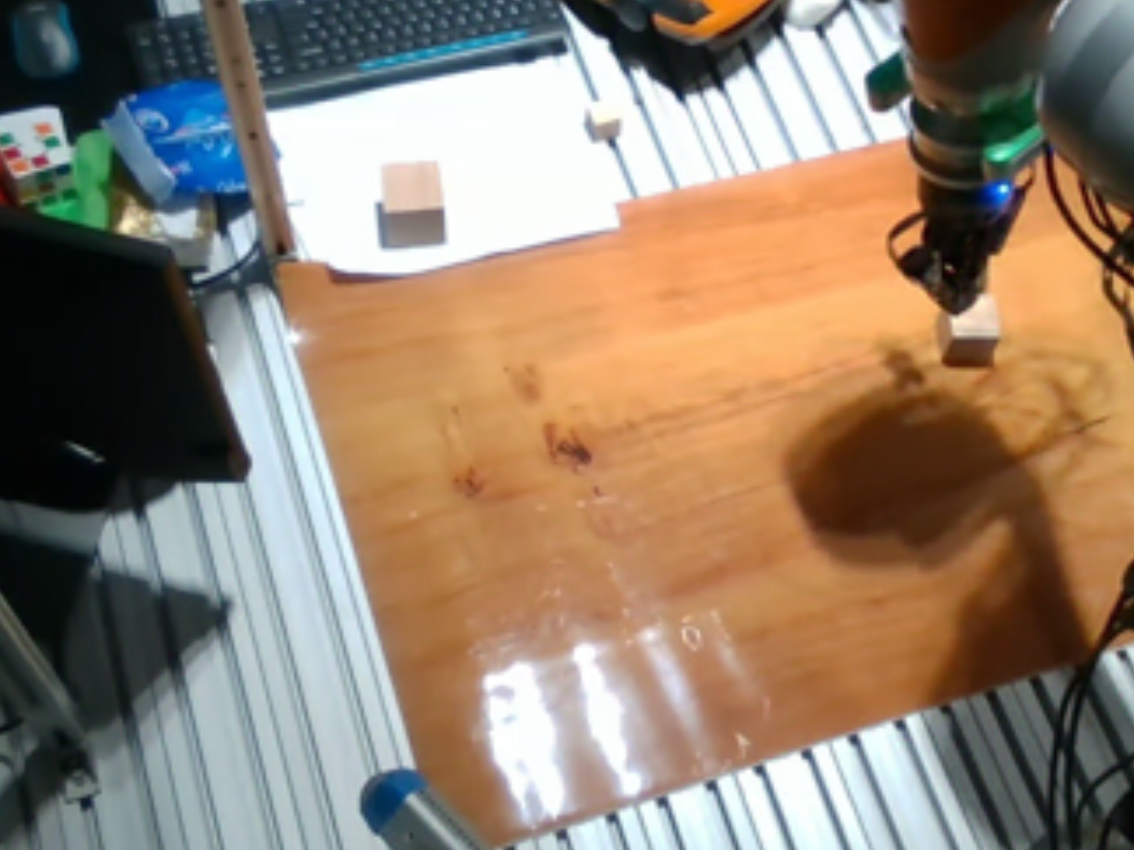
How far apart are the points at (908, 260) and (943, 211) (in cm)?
5.2
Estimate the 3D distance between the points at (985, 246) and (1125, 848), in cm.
50.8
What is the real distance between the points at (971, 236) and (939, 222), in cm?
3.4
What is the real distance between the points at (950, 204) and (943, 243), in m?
0.041
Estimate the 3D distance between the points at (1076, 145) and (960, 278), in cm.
37.5
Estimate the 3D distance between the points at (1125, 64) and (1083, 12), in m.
0.048
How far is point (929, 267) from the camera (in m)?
1.248
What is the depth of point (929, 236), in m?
1.251
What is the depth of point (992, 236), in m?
1.280
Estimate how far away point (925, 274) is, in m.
1.250
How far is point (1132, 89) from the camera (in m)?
0.875
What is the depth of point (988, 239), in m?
1.279
